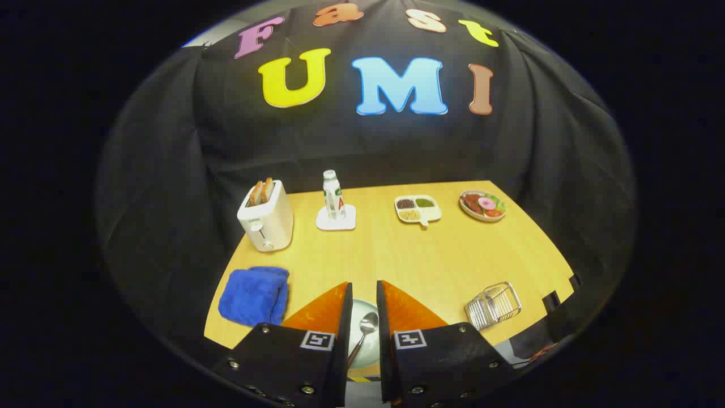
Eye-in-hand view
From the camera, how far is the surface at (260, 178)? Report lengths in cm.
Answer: 72.2 cm
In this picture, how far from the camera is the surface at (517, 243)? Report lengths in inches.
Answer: 17.8 in
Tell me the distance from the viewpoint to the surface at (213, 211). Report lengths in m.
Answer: 0.671 m
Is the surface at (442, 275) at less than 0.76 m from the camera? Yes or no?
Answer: Yes
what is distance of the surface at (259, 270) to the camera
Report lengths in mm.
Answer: 394 mm
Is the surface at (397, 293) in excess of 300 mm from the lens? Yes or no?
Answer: No
